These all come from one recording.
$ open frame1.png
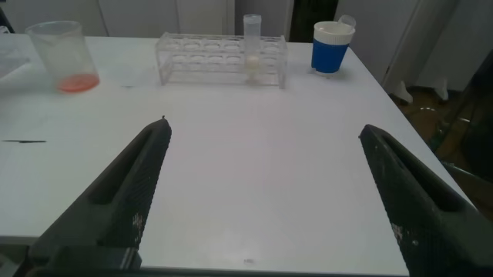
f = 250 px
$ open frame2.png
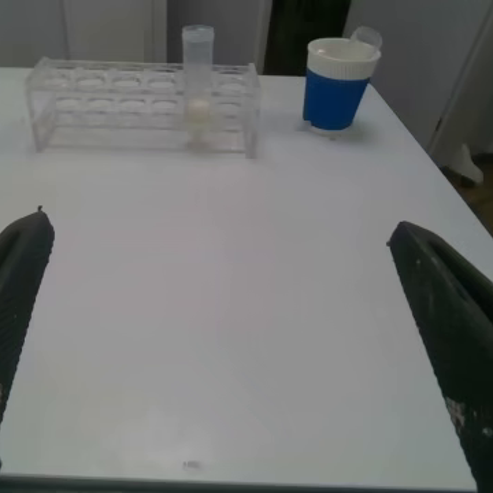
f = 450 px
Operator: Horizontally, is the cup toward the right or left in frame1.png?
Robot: right
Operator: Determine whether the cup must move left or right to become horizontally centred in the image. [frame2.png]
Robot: left
